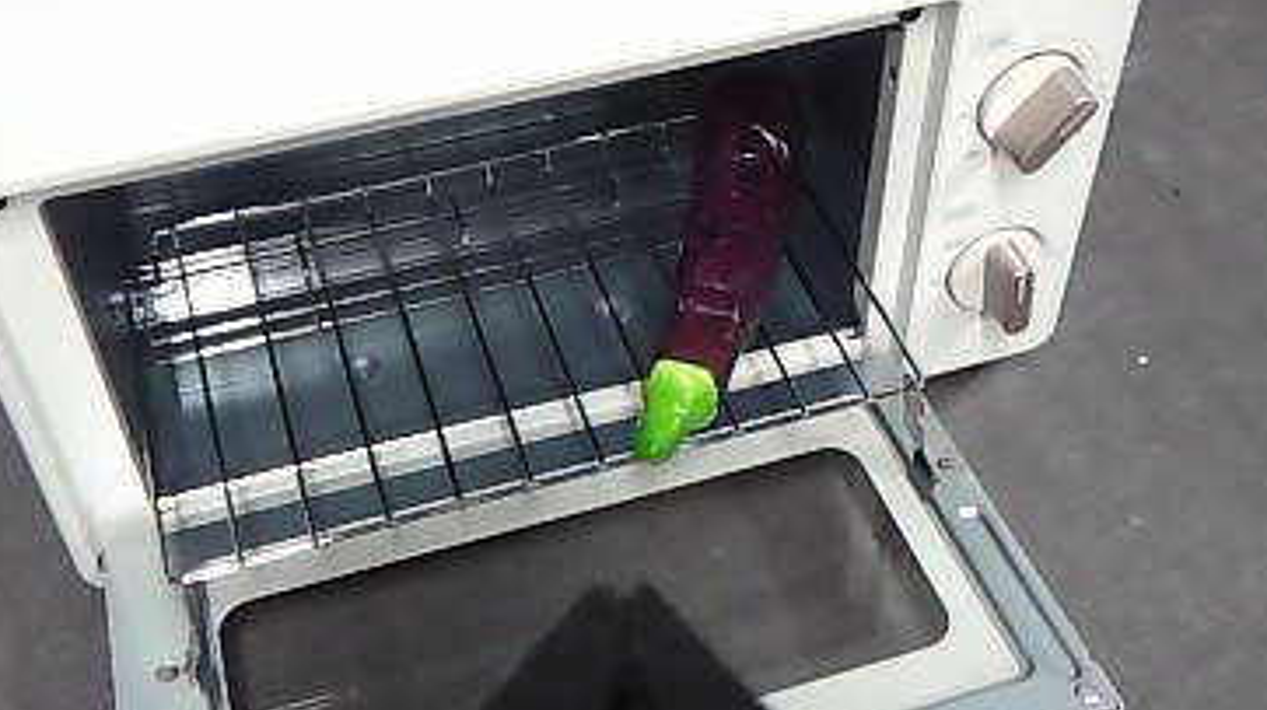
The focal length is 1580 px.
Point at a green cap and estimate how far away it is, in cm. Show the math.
Pixel: (680, 389)
Edge pixels: (670, 457), (687, 360)
Apparent size = √((687 − 670)² + (457 − 360)²) = 98 px
Physical size ≈ 3.1 cm
Distance = focal length × physical size / apparent size = 1580 × 3.1 / 98 = 50.0 cm
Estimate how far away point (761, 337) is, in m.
0.600
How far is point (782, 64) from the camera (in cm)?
57.1
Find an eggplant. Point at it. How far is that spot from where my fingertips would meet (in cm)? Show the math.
Where the fingertips would meet: at (631, 702), depth ≈ 12.3 cm
Eggplant: at (750, 117), depth ≈ 54.2 cm
Ahead = object depth − fingertip depth = 54.2 − 12.3 = 41.9 cm
Right of the fingertips ≈ 4.4 cm
Down from the fingertips ≈ -9.9 cm
Total distance = √(ahead² + right² + down²) = √(41.9² + 4.4² + (-9.9)²) = 43.3 cm
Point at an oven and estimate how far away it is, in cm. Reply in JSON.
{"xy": [323, 64], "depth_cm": 44.0}
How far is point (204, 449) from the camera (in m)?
0.577
